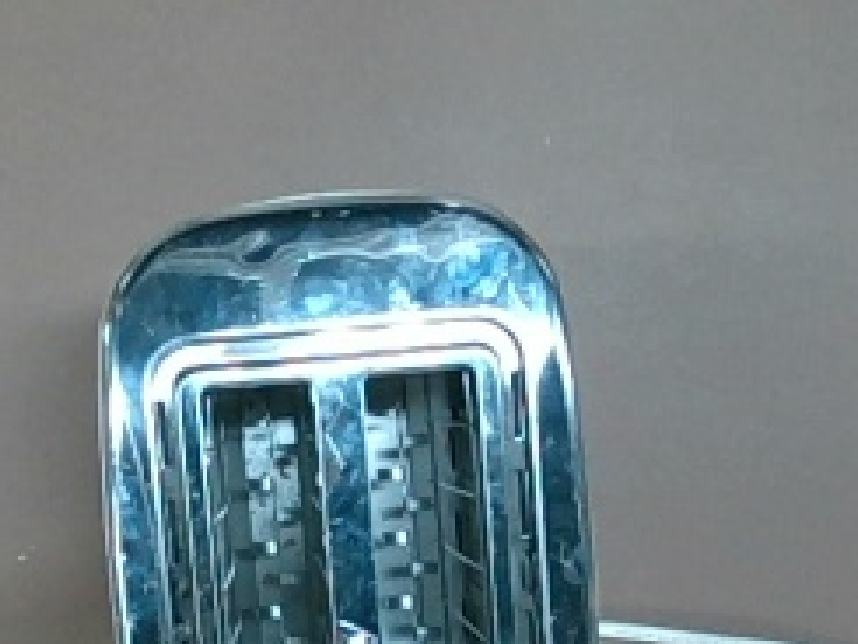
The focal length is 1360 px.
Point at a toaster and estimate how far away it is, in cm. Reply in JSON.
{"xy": [348, 589], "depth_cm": 43.4}
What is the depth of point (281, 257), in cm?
42.5
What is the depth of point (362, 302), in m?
0.424
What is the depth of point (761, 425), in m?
0.609
